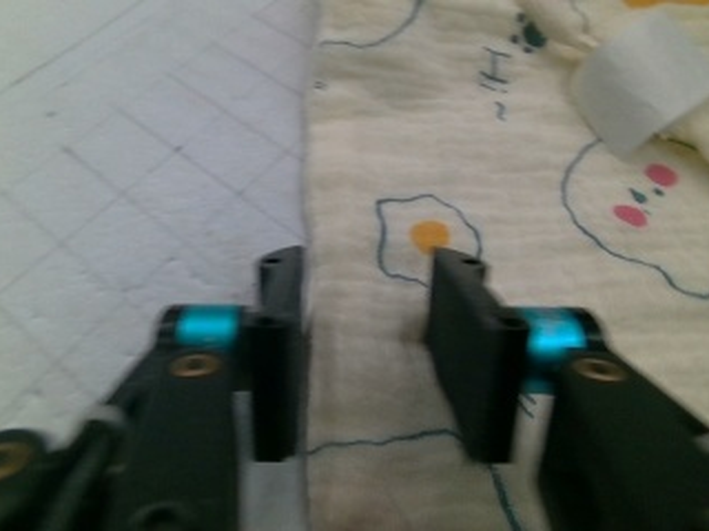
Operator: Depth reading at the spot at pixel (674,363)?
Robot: Maybe 104 millimetres.
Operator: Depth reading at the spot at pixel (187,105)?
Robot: Maybe 142 millimetres.
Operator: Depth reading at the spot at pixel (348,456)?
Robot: Maybe 86 millimetres.
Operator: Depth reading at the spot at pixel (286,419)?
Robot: Maybe 74 millimetres.
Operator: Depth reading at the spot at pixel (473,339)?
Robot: Maybe 79 millimetres.
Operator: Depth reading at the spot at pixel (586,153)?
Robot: Maybe 138 millimetres.
